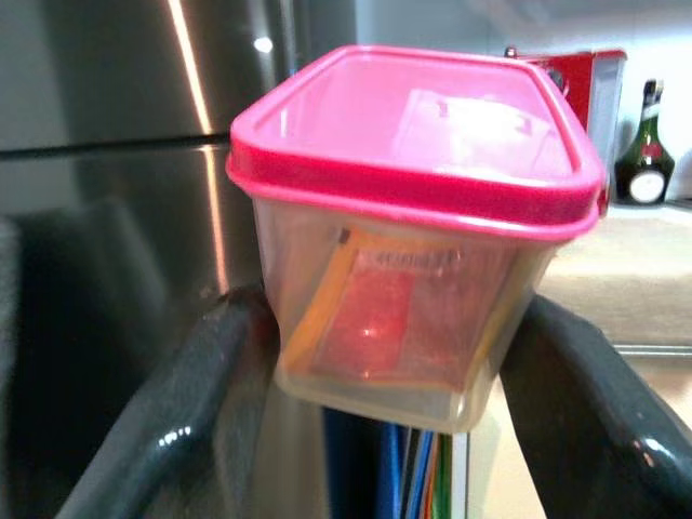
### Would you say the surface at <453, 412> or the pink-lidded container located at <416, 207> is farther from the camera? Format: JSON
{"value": "surface at <453, 412>"}

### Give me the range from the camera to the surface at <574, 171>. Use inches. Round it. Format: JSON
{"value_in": 3}

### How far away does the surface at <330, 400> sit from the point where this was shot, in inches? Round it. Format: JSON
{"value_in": 4}

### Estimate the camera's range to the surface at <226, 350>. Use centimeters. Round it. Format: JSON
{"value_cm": 7}

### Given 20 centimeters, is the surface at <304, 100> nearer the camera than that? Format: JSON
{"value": true}

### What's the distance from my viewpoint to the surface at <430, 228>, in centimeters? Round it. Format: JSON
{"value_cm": 7}

